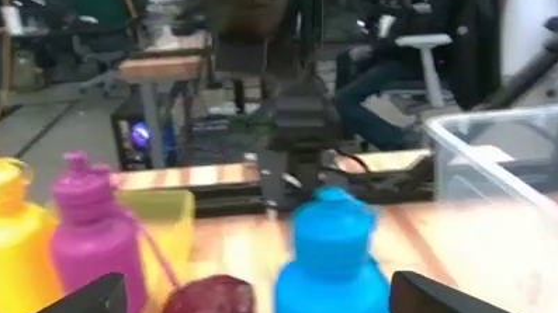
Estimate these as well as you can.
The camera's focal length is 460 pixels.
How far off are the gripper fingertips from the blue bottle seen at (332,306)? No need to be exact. The distance from the fingertips to the blue bottle seen at (332,306) is 167 millimeters.
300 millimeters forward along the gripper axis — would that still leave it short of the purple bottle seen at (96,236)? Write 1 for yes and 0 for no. 0
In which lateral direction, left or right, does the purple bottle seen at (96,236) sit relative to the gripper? Relative to the gripper, the purple bottle seen at (96,236) is on the left.
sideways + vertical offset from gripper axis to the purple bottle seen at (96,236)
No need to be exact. The in-plane displacement from the gripper axis to the purple bottle seen at (96,236) amounts to 112 millimeters left and 90 millimeters down.
